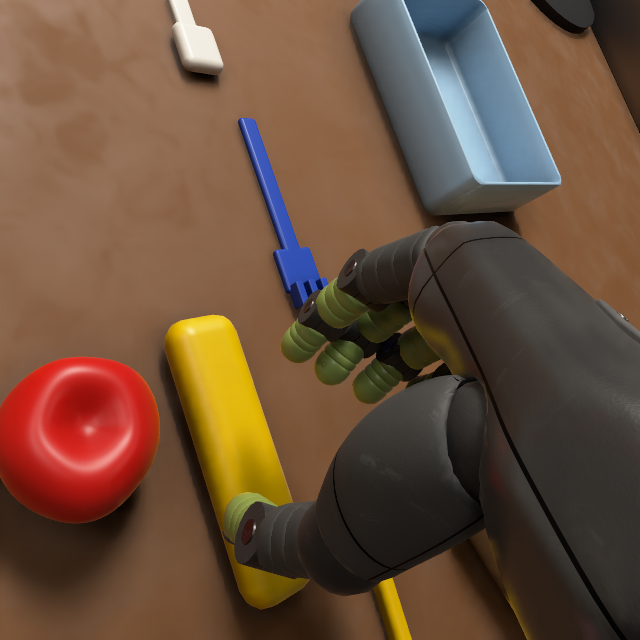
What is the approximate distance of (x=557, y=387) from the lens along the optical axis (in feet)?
0.271

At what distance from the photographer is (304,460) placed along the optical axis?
282 mm

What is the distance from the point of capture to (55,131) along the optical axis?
0.260 meters

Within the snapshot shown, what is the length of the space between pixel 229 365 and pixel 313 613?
0.122 metres

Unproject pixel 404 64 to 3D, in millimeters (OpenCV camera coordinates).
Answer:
(61, -185, 404)

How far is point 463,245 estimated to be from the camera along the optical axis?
0.409ft

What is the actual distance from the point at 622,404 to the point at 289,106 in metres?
0.331

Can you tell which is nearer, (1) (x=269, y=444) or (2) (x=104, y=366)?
(2) (x=104, y=366)

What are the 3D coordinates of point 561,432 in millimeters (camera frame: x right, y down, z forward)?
(34, 16, 78)

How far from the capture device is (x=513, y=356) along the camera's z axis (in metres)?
0.093

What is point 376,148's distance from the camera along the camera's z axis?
406 mm

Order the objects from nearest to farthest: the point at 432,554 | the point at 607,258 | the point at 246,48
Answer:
the point at 432,554 → the point at 246,48 → the point at 607,258

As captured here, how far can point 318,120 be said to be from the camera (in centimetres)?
37.7

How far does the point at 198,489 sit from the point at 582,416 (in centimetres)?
20.0

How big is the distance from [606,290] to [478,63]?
0.255m

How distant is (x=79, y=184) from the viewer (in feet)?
0.847

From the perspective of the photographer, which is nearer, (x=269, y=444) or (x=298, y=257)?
(x=269, y=444)

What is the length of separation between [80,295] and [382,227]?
209 millimetres

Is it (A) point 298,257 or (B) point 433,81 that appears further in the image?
(B) point 433,81

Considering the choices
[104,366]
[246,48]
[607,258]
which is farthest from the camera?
[607,258]

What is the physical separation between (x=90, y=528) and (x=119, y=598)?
29mm

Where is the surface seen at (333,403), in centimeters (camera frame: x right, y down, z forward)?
(0.7, 4.6, 30.5)

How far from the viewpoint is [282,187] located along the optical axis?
1.102ft
